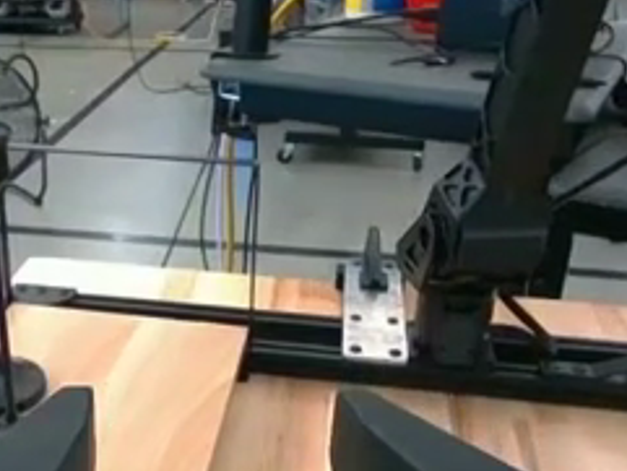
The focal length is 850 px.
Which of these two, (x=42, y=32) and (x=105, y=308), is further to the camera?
(x=42, y=32)

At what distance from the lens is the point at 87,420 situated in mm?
92

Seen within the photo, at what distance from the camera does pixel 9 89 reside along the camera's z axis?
11.779 feet

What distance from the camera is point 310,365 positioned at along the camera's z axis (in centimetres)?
67.7

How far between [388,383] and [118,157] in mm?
3377

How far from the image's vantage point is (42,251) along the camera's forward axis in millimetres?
2885

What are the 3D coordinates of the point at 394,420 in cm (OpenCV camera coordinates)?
(0.9, 2.1, 9.7)

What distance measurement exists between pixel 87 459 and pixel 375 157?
401.0 centimetres

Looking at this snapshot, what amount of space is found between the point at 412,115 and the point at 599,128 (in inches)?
9.96

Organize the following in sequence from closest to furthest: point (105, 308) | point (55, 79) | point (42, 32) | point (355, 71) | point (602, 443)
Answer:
point (602, 443), point (105, 308), point (355, 71), point (55, 79), point (42, 32)

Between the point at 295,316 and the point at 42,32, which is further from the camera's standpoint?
the point at 42,32

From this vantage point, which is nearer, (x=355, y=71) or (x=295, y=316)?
(x=295, y=316)

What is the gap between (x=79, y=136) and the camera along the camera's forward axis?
4.059 metres

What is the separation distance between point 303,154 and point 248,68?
2988 mm

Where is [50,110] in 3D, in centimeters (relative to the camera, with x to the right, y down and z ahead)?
(-136.8, -65.6, 425.9)

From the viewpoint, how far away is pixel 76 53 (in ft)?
16.652

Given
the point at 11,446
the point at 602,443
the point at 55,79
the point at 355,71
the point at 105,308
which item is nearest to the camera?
the point at 11,446

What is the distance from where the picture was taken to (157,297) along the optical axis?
2.493 ft

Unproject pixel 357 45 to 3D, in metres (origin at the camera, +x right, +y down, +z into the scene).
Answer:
(0.053, -0.256, 1.189)

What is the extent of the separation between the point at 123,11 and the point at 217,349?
5.202 m

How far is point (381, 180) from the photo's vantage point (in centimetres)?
376.1

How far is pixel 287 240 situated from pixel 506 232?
98.18 inches

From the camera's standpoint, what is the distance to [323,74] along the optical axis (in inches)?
41.25
